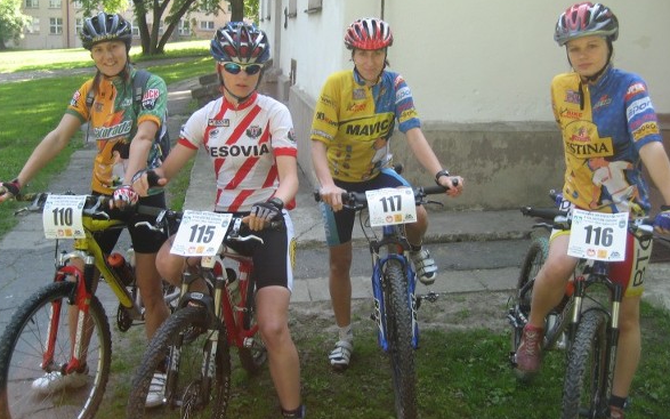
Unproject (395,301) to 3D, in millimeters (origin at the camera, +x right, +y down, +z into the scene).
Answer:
(299, 456, 3703)

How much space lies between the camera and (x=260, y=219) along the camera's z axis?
3195mm

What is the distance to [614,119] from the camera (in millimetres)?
3501

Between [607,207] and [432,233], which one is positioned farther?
[432,233]

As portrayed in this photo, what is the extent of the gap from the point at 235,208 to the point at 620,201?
186 cm

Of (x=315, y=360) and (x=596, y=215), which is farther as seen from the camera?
(x=315, y=360)

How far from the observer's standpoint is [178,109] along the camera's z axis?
1713 centimetres

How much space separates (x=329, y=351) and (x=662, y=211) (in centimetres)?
237

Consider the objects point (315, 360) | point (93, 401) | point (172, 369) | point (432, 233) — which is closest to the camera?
point (172, 369)

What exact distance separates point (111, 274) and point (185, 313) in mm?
928

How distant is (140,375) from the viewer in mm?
2928

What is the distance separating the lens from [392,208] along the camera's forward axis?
12.2 feet

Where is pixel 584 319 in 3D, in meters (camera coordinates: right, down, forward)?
(1.07, 0.47, 3.22)

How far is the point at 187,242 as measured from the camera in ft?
10.7

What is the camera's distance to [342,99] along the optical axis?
4.17m

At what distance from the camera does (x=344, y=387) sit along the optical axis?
4288 millimetres

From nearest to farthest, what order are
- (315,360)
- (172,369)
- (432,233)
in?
(172,369)
(315,360)
(432,233)

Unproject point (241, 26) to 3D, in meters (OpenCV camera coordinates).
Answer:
(-0.46, -0.90, 3.71)

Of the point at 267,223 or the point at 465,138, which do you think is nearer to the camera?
the point at 267,223

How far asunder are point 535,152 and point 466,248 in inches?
59.7

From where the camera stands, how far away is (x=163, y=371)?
319cm

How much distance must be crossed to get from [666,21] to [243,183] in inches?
234

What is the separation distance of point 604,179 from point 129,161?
2.34 m
